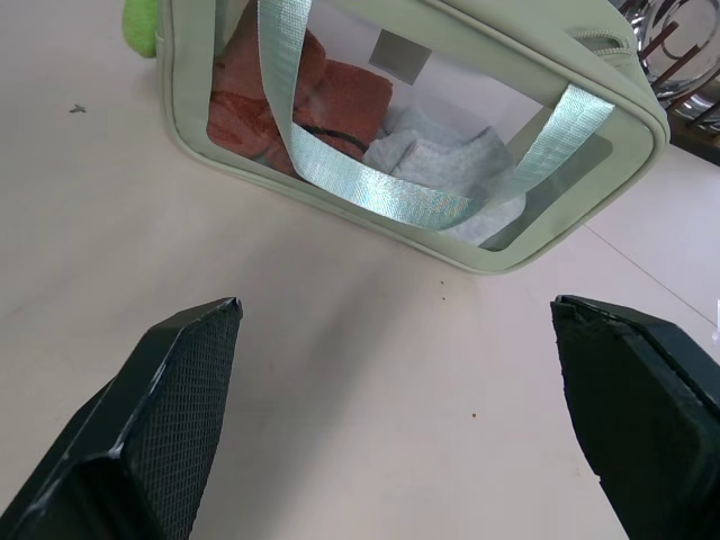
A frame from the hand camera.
Estimate the real-world distance between the point at (280, 91) and the point at (178, 129).
A. 2.3cm
B. 4.9cm
C. 10.2cm
D. 1.1cm
-> C
How far back from the lens is the point at (675, 342)?
A. 6.8cm
B. 3.7cm
-> A
So how far away from us is the point at (186, 467) in this picture?
A. 7.0cm
B. 11.8cm
C. 19.7cm
-> A
